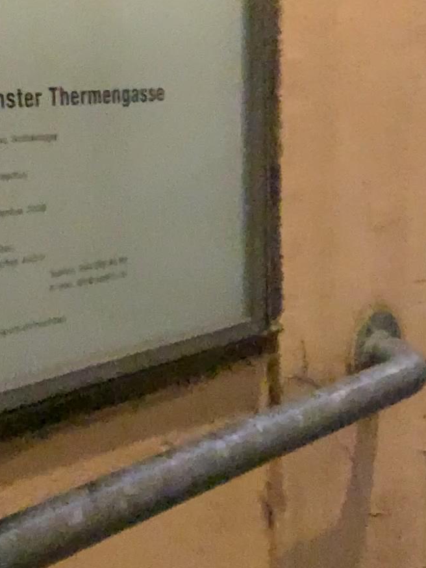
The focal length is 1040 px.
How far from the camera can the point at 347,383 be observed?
0.97 m

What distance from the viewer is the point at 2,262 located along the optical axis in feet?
2.44

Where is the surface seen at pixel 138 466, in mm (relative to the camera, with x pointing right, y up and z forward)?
(-55, -135, 761)

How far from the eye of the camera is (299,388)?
1014 millimetres

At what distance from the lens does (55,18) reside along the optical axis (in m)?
0.74

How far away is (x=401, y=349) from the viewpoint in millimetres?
1093

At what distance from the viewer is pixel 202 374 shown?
932 millimetres

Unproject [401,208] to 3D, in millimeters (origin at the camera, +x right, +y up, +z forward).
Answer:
(204, 81, 1121)

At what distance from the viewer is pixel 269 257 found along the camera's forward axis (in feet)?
3.14

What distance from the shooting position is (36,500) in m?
0.76

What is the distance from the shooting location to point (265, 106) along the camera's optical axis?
3.03 feet
